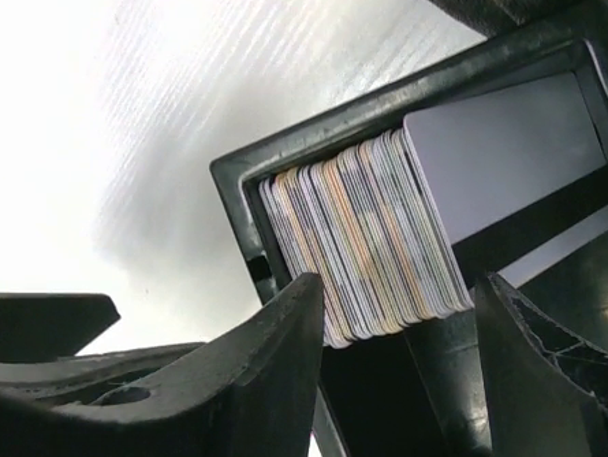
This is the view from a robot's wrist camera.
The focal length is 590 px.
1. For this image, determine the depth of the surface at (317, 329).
It's about 12.9 cm away.
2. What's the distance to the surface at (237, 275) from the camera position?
27.8 cm.
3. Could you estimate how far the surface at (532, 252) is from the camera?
That's 16.1 cm.
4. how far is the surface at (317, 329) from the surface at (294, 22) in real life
About 16.0 cm, straight-line.
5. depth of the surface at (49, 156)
Its depth is about 30.9 cm.
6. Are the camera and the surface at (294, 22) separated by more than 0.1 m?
Yes
